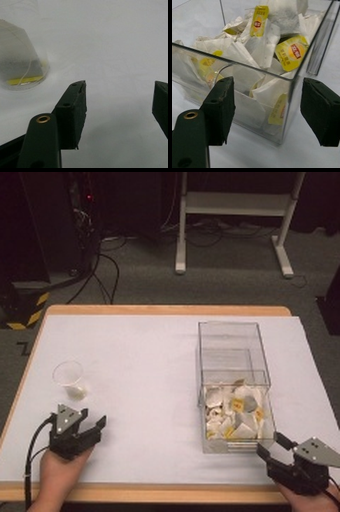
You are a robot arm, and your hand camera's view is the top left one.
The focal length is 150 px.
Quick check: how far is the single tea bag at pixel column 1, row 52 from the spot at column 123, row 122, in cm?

11.0 cm

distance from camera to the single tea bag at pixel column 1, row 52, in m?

0.124 m

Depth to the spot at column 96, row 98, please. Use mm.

139 mm

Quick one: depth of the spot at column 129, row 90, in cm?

14.3 cm

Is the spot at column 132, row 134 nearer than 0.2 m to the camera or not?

Yes

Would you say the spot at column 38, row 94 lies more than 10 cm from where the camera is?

Yes

